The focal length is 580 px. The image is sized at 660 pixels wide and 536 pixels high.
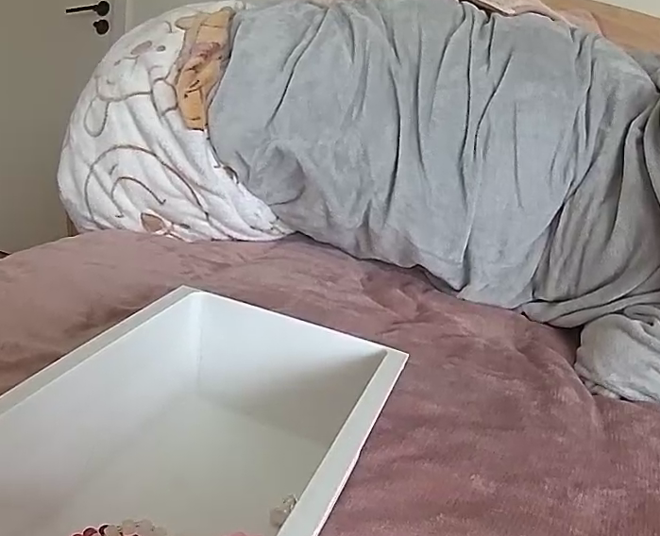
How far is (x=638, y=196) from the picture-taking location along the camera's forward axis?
0.593 m

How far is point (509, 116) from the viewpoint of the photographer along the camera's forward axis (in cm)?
70.0

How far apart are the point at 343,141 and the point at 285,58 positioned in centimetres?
14.9

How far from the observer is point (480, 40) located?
74.3 cm

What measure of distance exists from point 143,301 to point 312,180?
27.3 cm

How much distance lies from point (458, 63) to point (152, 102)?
41.3cm

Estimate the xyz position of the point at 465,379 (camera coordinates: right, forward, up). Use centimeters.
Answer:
(13.5, 55.4, -10.6)

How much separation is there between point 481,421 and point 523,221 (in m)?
0.315

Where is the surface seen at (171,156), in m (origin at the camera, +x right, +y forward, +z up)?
(-0.208, 0.756, 0.156)

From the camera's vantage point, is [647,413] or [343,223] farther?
[343,223]

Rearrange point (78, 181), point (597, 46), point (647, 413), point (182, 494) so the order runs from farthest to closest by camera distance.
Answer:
point (78, 181), point (597, 46), point (647, 413), point (182, 494)

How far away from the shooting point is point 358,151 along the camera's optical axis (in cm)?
72.9

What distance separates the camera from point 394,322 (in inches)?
26.33

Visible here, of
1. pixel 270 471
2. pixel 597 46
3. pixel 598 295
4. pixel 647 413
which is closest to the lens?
pixel 270 471

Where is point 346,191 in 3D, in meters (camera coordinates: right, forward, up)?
(0.022, 0.745, 0.099)

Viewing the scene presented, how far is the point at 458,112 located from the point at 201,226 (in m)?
0.385

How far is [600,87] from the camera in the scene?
2.249ft

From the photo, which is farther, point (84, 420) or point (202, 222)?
point (202, 222)

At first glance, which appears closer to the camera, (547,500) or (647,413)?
(547,500)

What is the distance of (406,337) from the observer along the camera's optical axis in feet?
2.064

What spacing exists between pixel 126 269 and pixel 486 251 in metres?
0.442

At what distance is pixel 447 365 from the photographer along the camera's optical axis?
22.85 inches

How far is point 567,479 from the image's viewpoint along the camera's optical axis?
0.402 metres
